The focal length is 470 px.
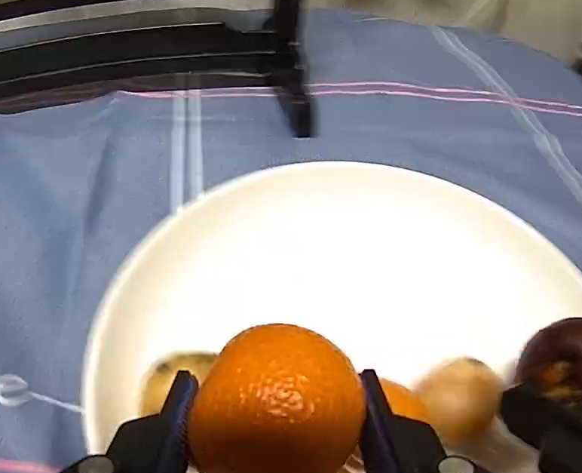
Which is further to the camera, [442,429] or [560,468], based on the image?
[442,429]

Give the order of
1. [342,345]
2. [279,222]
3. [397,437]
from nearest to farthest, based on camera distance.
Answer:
[397,437] → [342,345] → [279,222]

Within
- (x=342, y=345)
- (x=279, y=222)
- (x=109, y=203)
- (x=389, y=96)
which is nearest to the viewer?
(x=342, y=345)

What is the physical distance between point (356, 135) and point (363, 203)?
0.109 m

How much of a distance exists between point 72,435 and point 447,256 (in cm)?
21.3

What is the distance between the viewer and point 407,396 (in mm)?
164

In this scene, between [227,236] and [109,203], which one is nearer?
[227,236]

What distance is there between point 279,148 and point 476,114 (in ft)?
0.614

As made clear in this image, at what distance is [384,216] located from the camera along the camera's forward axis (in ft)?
0.855

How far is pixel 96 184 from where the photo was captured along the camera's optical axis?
0.278 metres

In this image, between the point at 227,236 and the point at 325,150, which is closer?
the point at 227,236

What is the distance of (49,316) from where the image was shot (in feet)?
0.678

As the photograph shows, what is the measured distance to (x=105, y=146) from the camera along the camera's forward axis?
0.308 metres

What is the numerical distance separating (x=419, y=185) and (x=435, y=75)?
222mm

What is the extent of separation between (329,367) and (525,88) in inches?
18.15

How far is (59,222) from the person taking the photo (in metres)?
0.249

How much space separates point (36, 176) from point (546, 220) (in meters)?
0.355

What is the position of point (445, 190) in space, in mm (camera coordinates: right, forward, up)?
(91, 262, 28)

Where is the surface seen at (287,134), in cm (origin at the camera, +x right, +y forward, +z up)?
(-0.2, 35.2, 7.9)

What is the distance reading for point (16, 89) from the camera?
0.321 meters

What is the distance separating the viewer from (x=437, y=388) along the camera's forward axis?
0.574ft

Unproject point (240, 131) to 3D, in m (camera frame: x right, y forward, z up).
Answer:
(-0.038, 0.349, 0.081)

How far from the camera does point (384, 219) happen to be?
0.260 meters
